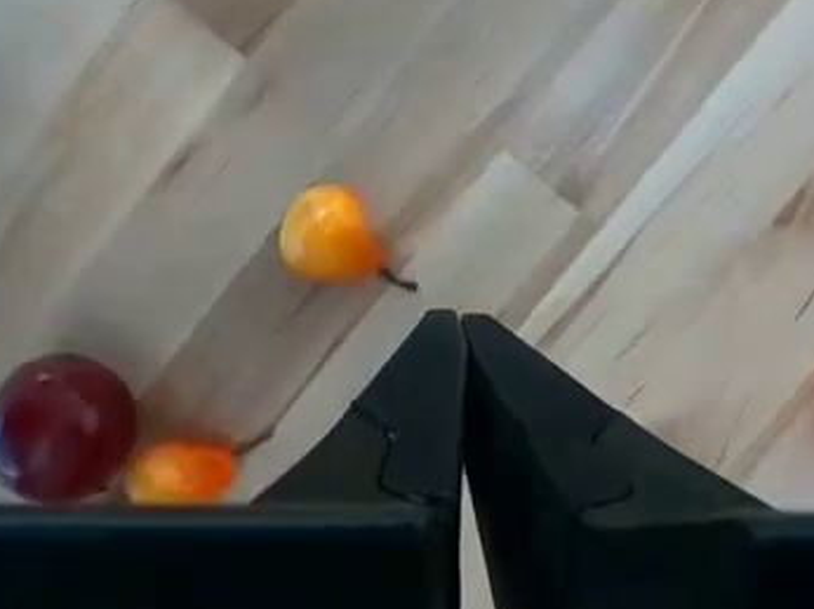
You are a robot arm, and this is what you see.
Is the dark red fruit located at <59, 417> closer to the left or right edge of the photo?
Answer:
left
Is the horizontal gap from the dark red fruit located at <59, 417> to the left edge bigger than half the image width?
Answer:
no
